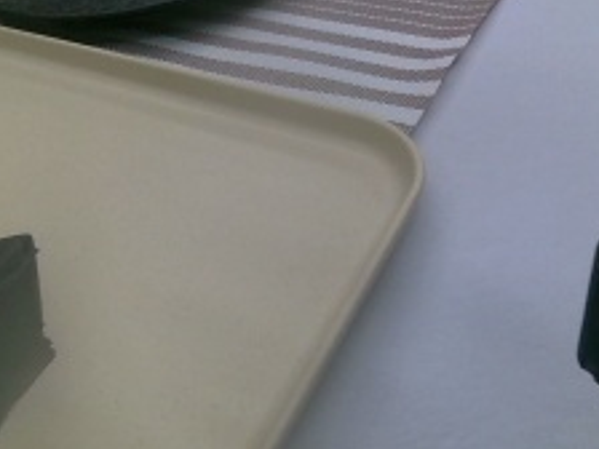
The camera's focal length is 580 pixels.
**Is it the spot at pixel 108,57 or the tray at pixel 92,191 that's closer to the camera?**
The tray at pixel 92,191.

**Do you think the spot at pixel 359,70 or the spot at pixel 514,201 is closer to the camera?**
The spot at pixel 514,201.

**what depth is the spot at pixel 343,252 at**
Approx. 18.8 cm.

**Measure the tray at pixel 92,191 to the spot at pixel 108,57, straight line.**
Approx. 7.7 cm.

